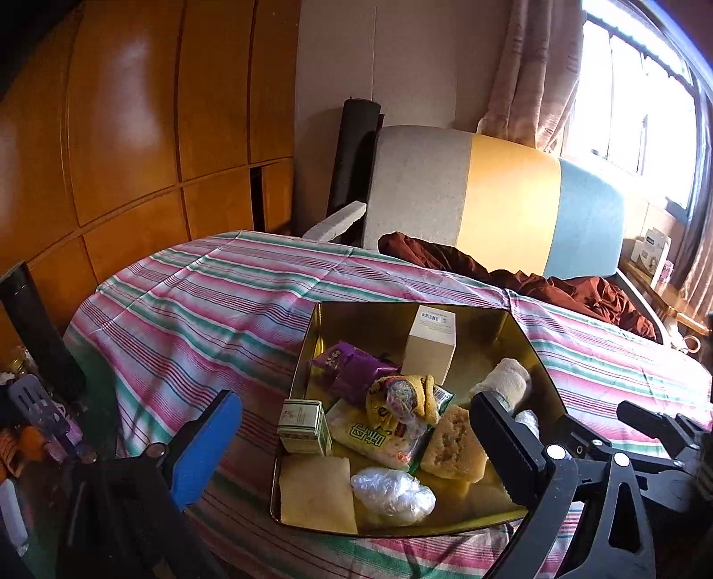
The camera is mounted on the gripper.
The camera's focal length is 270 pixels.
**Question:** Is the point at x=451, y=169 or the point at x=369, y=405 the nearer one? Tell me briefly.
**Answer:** The point at x=369, y=405 sits closer.

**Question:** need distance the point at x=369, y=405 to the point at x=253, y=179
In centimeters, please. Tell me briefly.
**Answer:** It's about 115.6cm.

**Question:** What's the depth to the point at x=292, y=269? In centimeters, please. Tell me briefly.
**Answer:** Looks like 53.9cm.

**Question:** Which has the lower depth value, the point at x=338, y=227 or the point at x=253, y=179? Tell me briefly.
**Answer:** The point at x=338, y=227 is nearer.

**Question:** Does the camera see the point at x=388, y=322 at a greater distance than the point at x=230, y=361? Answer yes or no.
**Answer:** yes

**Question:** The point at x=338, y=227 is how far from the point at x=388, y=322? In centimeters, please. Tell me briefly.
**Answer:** approx 53.8cm

